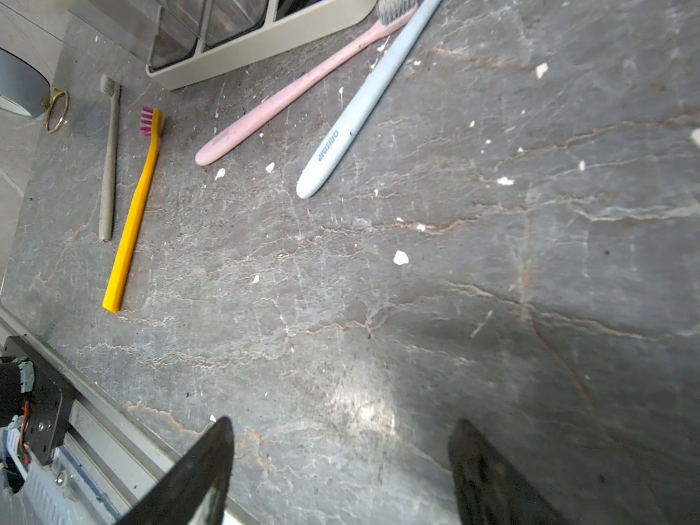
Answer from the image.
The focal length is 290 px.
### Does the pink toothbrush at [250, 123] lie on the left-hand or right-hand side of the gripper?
Left

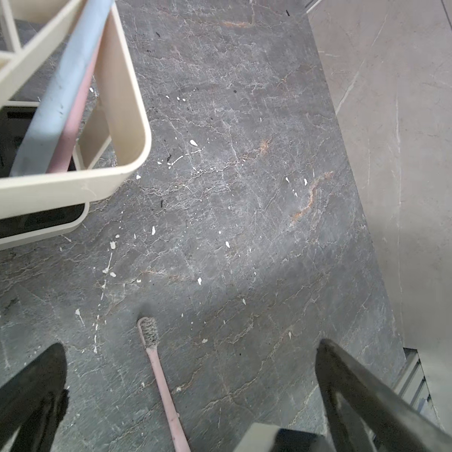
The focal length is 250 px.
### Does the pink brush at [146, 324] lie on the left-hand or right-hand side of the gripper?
Left

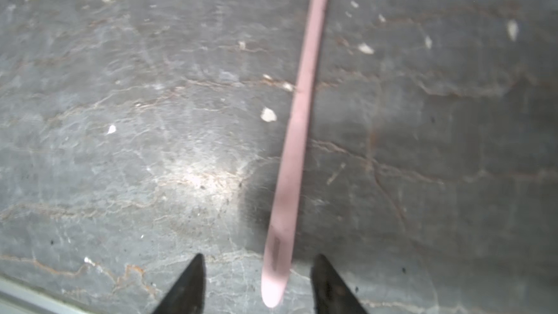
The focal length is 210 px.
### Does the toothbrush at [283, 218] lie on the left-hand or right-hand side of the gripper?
Right

